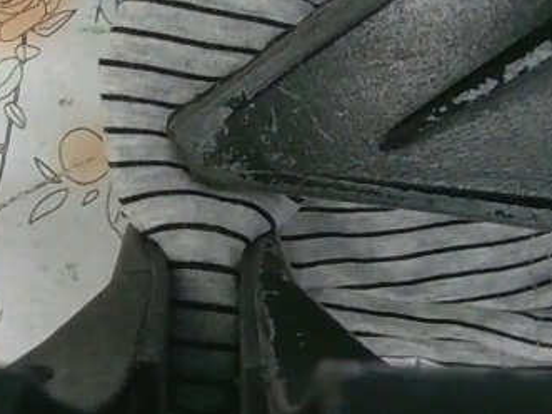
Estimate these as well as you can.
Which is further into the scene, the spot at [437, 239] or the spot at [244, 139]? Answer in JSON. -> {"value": "spot at [437, 239]"}
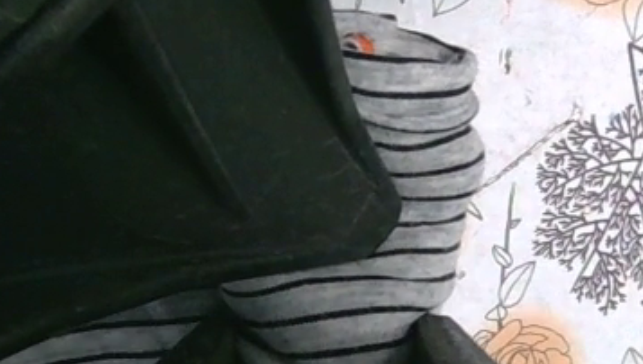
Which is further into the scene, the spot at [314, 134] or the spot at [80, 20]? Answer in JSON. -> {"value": "spot at [314, 134]"}
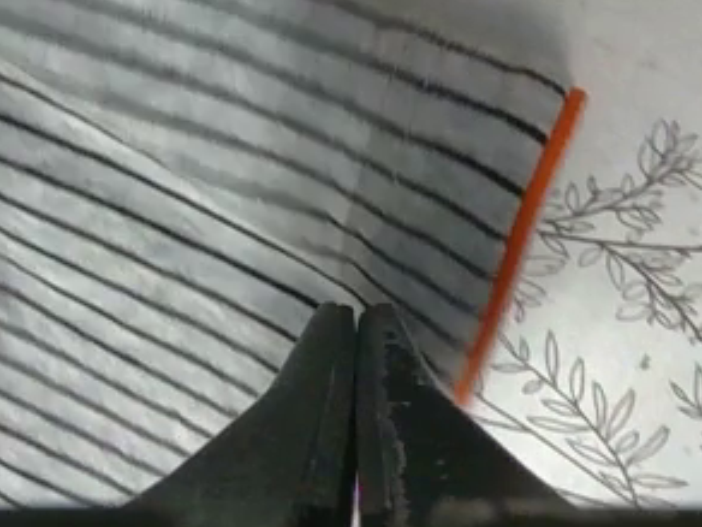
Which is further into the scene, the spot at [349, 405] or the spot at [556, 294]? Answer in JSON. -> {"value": "spot at [556, 294]"}
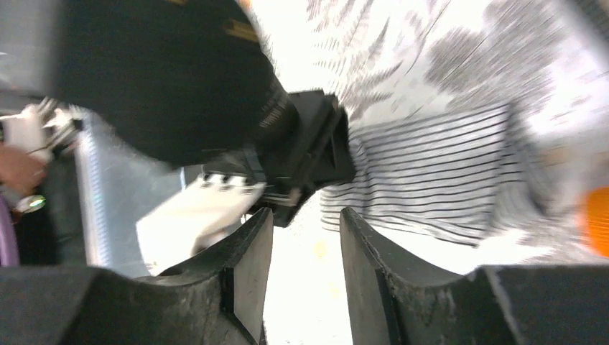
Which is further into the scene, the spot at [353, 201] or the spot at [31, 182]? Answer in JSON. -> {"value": "spot at [31, 182]"}
